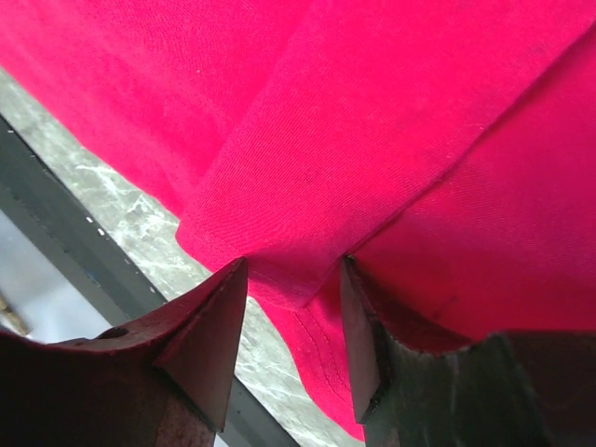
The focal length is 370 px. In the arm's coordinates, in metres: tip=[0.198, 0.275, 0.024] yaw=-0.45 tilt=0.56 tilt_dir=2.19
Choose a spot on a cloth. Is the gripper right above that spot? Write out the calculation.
Cloth: at (414, 137)
Going straight down, the gripper lands at: (292, 267)
Gap right in the picture ≈ 0.040 m
Gap up in the picture ≈ 0.064 m
Picture right, in the arm's axes = (cos(yaw), sin(yaw)) = (cos(-0.45), sin(-0.45)) = (0.900, -0.435)
Picture up, in the arm's axes = (-sin(yaw), cos(yaw)) = (0.435, 0.900)
Move = gap right * picture right + gap up * picture up = 0.040 * (0.900, -0.435) + 0.064 * (0.435, 0.900) = (0.064, 0.040) m
Target = tip + move = (0.198, 0.275) + (0.064, 0.040) = (0.262, 0.315) m
Length of the move = sqrt(0.064^2 + 0.040^2) = 0.075 m
Lined up (within 0.02 m)? 0.075 >= 0.02, so no
